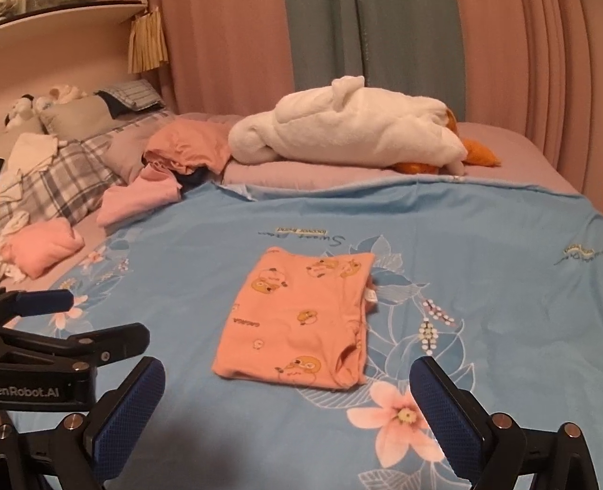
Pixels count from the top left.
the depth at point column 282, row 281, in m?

0.395 meters

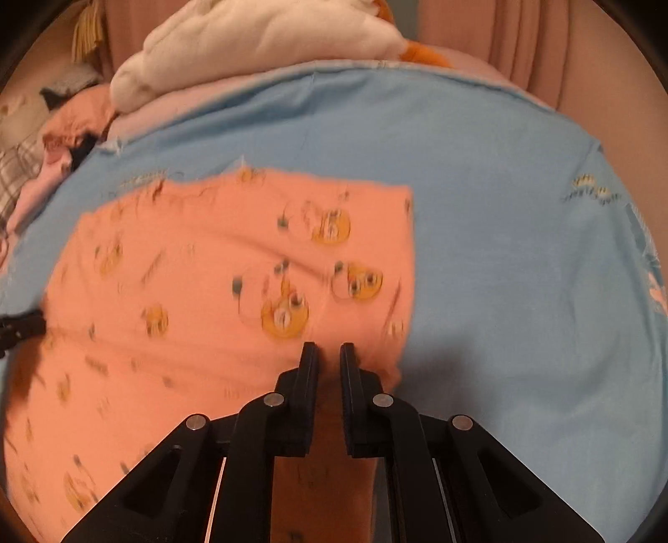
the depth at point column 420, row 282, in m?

0.133 meters

